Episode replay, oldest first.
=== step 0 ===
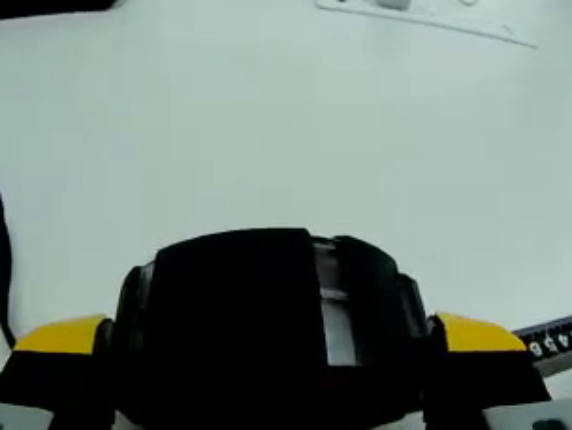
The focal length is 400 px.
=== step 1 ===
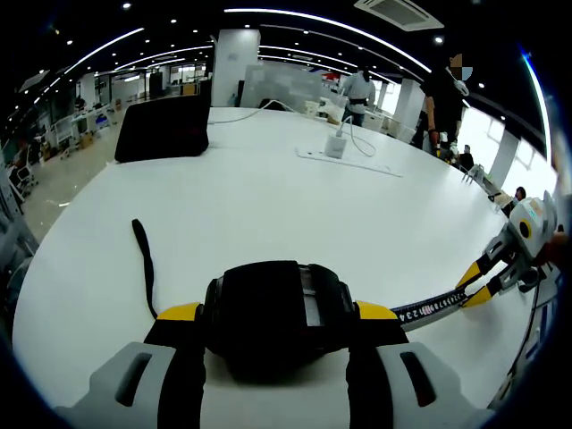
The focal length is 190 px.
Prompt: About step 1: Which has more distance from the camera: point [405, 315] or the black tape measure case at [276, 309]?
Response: Point [405, 315] lies farther out.

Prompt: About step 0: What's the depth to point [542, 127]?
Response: The depth is 11.6 in.

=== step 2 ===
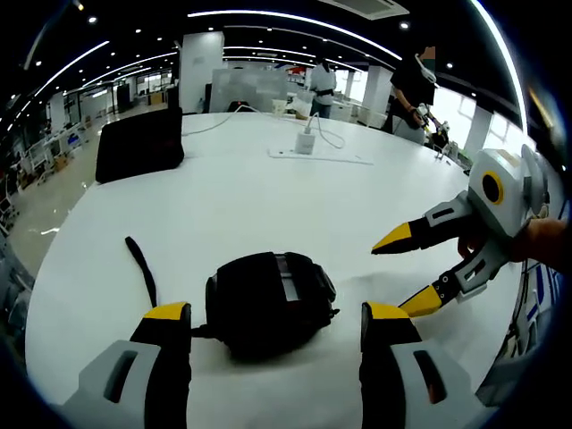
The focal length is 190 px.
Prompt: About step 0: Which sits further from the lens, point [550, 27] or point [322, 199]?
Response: Point [550, 27] is the more distant one.

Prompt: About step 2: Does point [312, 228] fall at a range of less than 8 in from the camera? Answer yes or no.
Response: No

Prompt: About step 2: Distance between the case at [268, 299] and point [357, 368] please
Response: 5.1 in

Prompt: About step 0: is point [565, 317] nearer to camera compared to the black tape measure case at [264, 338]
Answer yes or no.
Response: No

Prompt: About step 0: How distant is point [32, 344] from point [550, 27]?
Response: The distance is about 29.1 in.

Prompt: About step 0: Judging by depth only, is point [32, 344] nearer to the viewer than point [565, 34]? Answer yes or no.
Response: Yes

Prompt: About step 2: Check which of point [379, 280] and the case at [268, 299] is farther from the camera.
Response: Point [379, 280], it's more distant.

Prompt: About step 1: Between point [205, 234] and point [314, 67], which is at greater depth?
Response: Point [314, 67] is further away.

